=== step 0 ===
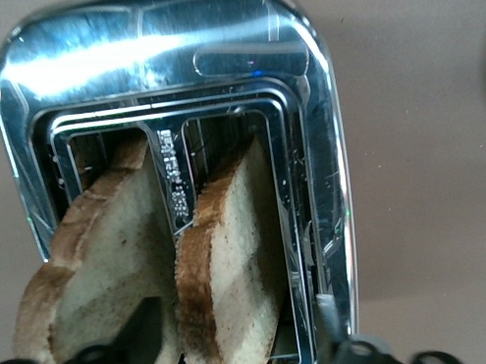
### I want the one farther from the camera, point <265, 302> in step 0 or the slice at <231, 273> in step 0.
point <265, 302> in step 0

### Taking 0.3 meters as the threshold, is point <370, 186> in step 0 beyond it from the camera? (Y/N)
Y

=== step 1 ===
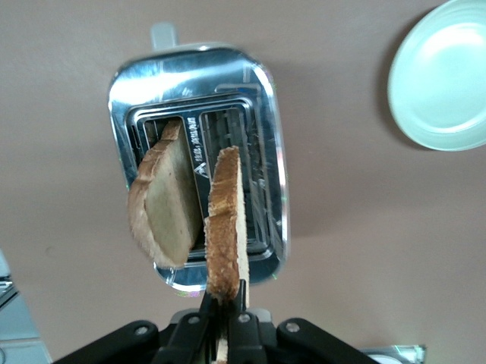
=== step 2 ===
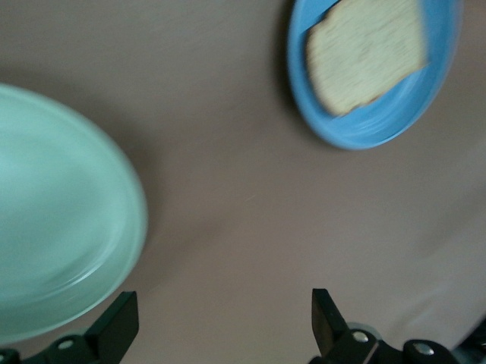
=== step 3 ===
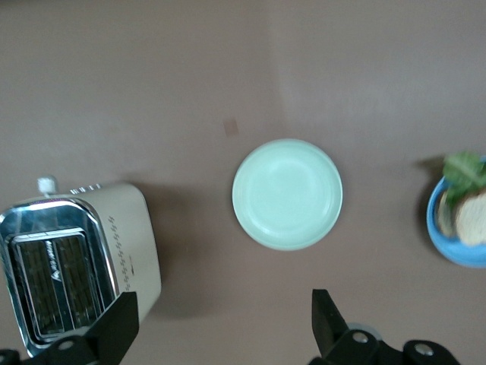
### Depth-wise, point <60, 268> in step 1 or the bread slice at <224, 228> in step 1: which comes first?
the bread slice at <224, 228> in step 1

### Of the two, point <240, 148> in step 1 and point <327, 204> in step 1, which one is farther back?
point <327, 204> in step 1

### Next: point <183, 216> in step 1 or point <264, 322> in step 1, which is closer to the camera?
point <264, 322> in step 1

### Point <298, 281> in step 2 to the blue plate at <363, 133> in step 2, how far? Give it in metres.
0.201 meters

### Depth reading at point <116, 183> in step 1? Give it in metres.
0.477 meters

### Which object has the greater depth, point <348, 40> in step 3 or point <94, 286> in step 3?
point <348, 40> in step 3

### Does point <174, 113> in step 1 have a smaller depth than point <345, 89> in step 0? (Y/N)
Y

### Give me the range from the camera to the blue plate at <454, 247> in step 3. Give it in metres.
0.546 meters

